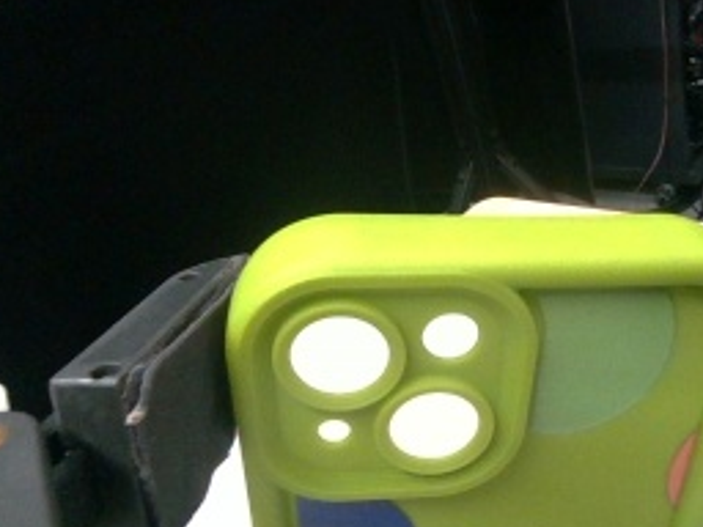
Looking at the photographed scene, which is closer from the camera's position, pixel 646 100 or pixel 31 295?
pixel 31 295

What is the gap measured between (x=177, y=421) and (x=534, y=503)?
0.187 feet

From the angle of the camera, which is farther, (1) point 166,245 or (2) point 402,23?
(2) point 402,23

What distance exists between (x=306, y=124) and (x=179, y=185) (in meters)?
0.309

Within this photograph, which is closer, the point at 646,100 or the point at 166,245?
the point at 166,245

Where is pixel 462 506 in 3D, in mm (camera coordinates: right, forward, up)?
(18, 94, -39)

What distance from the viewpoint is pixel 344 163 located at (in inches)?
54.72

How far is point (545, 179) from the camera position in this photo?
5.253 ft

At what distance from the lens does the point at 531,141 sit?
1.552m

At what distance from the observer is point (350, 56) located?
4.404 ft

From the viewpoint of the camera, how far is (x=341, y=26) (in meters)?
1.312

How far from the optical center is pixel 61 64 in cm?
97.9

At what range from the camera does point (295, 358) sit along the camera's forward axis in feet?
0.244

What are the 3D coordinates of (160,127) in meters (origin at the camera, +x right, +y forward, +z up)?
(-0.328, 1.091, 0.238)

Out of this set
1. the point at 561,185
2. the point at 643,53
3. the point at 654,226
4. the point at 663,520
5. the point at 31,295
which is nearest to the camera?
the point at 654,226

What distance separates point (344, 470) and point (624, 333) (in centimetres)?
4.6

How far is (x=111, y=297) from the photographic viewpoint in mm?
1086

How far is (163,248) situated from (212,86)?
0.311 m

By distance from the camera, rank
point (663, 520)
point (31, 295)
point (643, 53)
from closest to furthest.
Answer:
1. point (663, 520)
2. point (31, 295)
3. point (643, 53)

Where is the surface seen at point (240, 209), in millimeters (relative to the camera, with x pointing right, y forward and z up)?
(-215, 1224, 107)

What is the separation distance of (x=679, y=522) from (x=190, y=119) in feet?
3.705

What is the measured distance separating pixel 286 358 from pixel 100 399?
0.79 inches

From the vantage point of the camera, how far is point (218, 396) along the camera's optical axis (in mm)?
83
